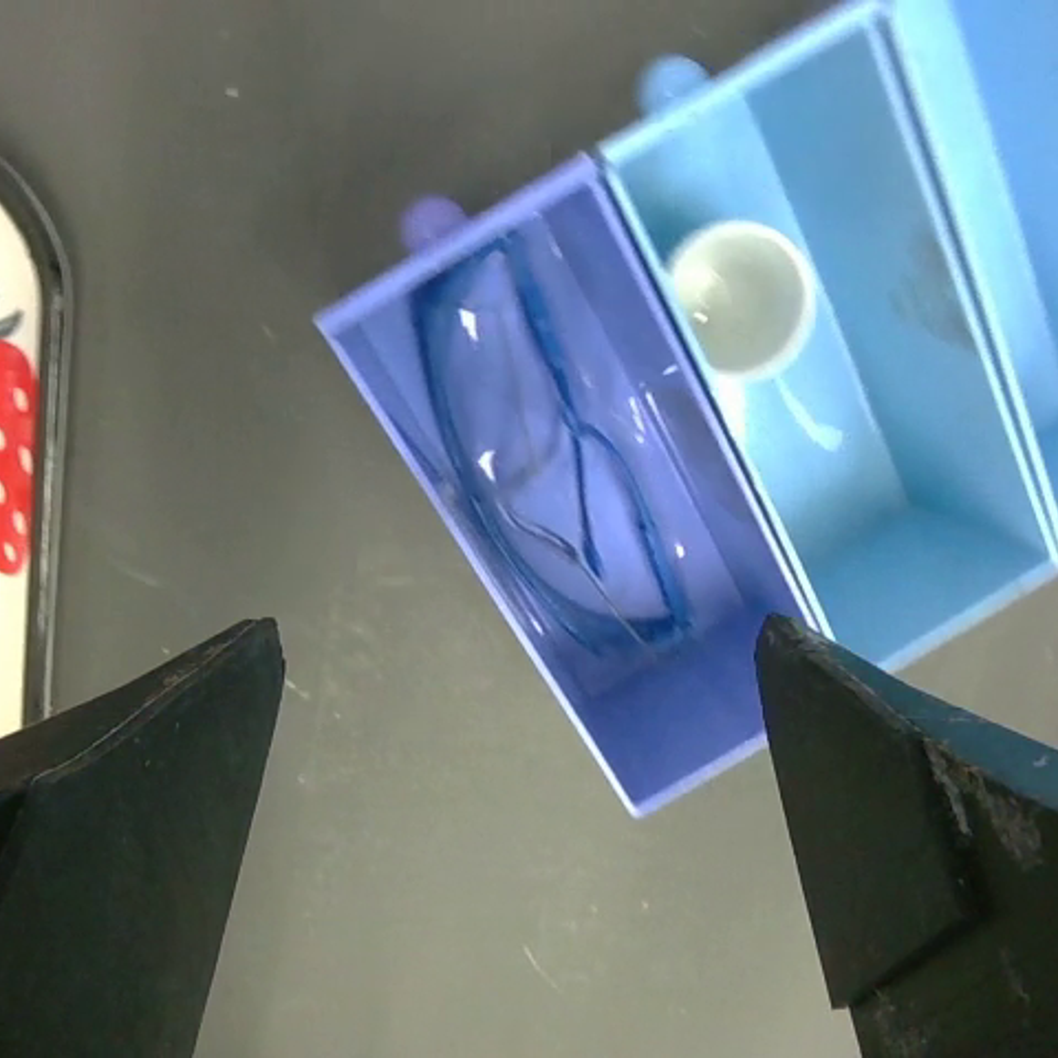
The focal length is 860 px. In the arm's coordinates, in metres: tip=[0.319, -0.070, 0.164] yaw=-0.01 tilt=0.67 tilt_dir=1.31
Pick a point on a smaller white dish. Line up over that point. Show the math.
Smaller white dish: pixel (746, 285)
Going straight down, the gripper lands at: (438, 494)
Gap right in the picture ≈ 0.095 m
Gap up in the picture ≈ 0.066 m
Picture right, in the arm's axes = (cos(yaw), sin(yaw)) = (cos(-0.01), sin(-0.01)) = (1.000, -0.010)
Picture up, in the arm's axes = (-sin(yaw), cos(yaw)) = (0.010, 1.000)
Move = gap right × picture right + gap up × picture up = 0.095 × (1.000, -0.010) + 0.066 × (0.010, 1.000) = (0.096, 0.065) m
Target = tip + move = (0.319, -0.070) + (0.096, 0.065) = (0.415, -0.005) m
Length of the move = √(0.096² + 0.065²) = 0.116 m
Lined up to begin with (within 0.02 m)? 0.116 ≥ 0.02, so no
